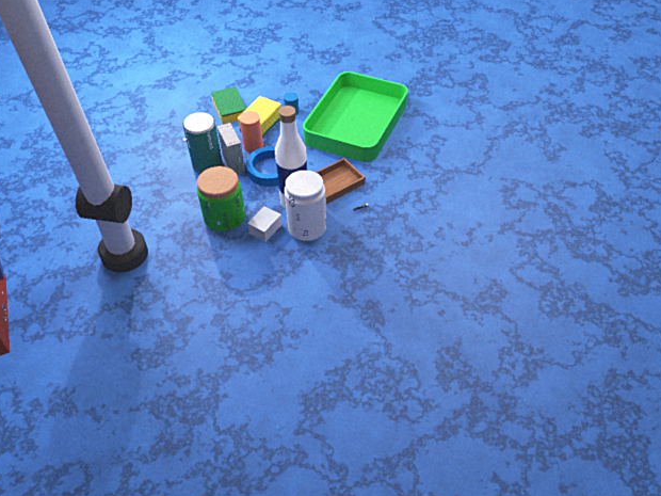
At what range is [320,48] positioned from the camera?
1.761 metres

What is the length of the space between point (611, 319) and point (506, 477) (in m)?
0.369

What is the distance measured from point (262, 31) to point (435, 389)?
1145mm

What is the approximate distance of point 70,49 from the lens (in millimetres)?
1776

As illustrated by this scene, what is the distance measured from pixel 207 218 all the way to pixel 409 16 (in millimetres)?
917

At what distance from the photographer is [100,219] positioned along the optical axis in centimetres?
118.3

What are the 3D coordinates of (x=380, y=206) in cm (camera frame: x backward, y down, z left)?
(-138.3, -8.6, -10.2)

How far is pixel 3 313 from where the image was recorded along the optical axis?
2.871 ft

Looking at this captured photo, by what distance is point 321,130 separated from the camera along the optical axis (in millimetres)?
1539

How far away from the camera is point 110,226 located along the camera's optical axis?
3.961 feet

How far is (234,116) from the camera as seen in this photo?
1557 millimetres

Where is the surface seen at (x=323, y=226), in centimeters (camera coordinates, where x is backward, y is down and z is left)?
(-131.5, -4.2, 1.4)

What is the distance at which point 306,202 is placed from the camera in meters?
1.240

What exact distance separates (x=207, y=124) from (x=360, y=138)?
35.2 cm
